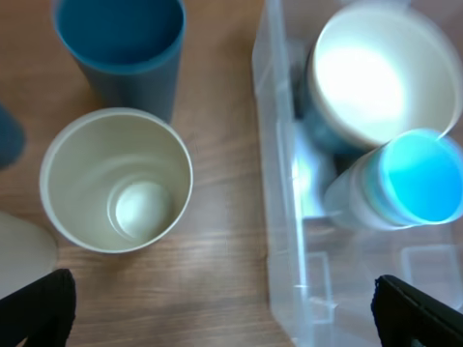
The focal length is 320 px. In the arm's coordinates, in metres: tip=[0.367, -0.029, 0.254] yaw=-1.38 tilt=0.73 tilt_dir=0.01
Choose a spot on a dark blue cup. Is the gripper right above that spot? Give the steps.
Dark blue cup: pixel (121, 34)
Spot straight below the gripper: (187, 264)
Error right in the picture ≈ -0.065 m
Error up in the picture ≈ 0.178 m
Picture right, in the arm's axes = (cos(yaw), sin(yaw)) = (cos(-1.38), sin(-1.38)) = (0.190, -0.982)
Picture up, in the arm's axes = (-sin(yaw), cos(yaw)) = (0.982, 0.190)
Move = error right × picture right + error up × picture up = -0.065 × (0.190, -0.982) + 0.178 × (0.982, 0.190) = (0.162, 0.098) m
Goal = tip + move = (0.367, -0.029) + (0.162, 0.098) = (0.529, 0.069) m
Distance to move = √(0.162² + 0.098²) = 0.189 m
Lined up (within 0.02 m)? 0.189 ≥ 0.02, so no
